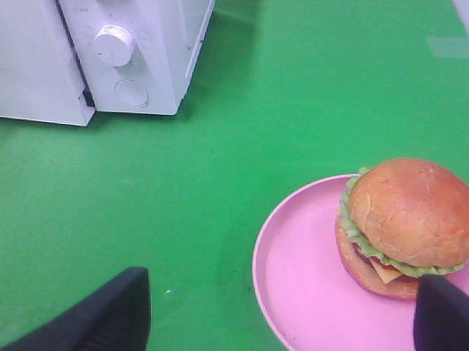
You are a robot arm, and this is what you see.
- the pink plate at <350, 313> offset from gripper (L/R): right 2.2 in
- required lateral move for the burger at <409, 223>: right
- depth of the burger at <409, 223>: 12.9 in
- the pink plate at <350, 313> offset from the gripper tips along pointing direction: 8.1 in
